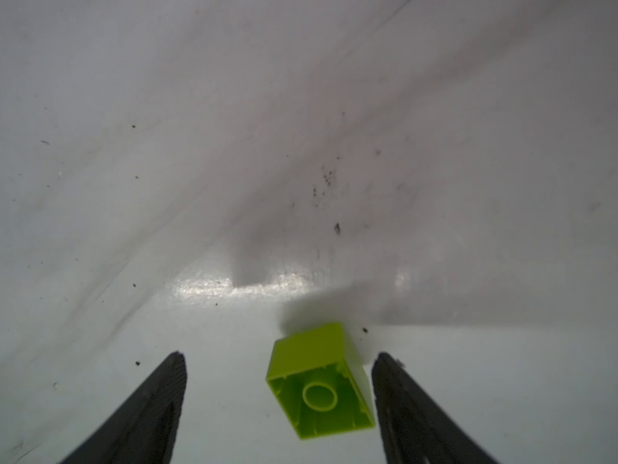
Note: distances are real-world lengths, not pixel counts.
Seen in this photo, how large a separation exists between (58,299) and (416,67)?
7.50 inches

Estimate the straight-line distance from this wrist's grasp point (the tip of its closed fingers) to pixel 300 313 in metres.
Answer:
0.026

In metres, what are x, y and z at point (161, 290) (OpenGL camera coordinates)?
(-0.072, -0.026, -0.118)

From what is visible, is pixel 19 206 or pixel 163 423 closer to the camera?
pixel 163 423

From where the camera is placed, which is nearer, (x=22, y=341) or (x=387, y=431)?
(x=387, y=431)

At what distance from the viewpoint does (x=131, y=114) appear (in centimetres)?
9.2

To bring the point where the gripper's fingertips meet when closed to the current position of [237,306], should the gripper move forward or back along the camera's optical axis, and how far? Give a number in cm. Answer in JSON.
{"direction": "forward", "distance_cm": 2.3}

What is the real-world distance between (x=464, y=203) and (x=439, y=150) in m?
0.020

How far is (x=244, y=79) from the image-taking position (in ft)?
0.284

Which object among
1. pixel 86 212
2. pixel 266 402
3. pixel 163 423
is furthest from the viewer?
pixel 266 402

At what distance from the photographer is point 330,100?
0.289 feet

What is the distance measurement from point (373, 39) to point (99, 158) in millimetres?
112

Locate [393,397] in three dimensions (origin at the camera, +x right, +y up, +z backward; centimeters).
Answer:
(2.5, -4.8, -8.6)

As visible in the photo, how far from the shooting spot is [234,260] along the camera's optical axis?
0.111 meters

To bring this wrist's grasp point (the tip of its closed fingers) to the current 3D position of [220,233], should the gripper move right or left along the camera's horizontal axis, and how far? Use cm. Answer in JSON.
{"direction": "left", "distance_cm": 2.7}

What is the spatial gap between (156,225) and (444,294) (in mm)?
122

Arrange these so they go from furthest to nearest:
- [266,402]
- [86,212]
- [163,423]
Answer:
[266,402] → [86,212] → [163,423]

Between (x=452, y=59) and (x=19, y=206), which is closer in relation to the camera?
(x=452, y=59)

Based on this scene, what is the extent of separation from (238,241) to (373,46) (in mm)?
81

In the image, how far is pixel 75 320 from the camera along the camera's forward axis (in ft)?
0.422

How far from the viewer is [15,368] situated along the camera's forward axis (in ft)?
0.479

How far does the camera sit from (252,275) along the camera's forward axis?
0.113 m

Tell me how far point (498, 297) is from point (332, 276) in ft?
0.203

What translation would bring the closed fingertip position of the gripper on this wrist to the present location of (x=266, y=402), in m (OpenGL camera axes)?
(-0.012, -0.036, -0.041)

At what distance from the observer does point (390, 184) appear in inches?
3.80

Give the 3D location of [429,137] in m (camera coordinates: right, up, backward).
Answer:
(0.039, 0.029, -0.091)

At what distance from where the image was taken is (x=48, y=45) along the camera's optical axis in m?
0.085
